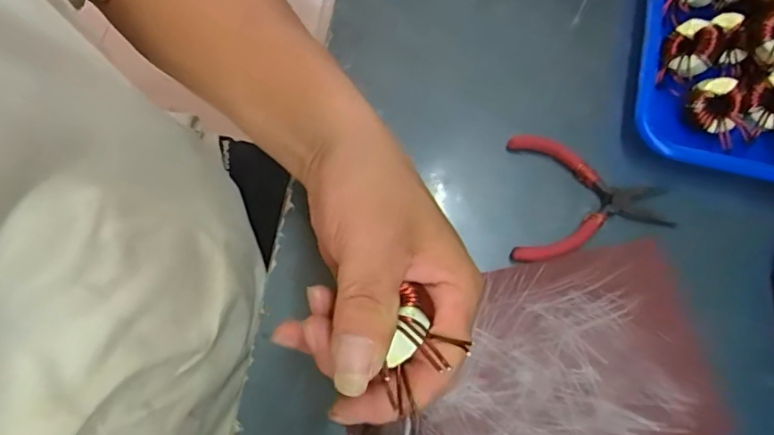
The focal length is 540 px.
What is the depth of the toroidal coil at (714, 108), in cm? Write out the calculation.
Opposite edges: (724, 76), (724, 149)
True size across the view ≈ 5.3 cm
Size in pixels = 149 - 76 = 73 px
Depth = focal length * true size / size in pixels = 540 * 5.3 / 73 = 39.2 cm
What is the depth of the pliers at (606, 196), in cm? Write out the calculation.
Opposite edges: (507, 142), (675, 225)
True size across the view ≈ 13.1 cm
Size in pixels = sqrt((675 - 507)^2 + (225 - 142)^2) = 187 px
Depth = focal length * true size / size in pixels = 540 * 13.1 / 187 = 37.8 cm
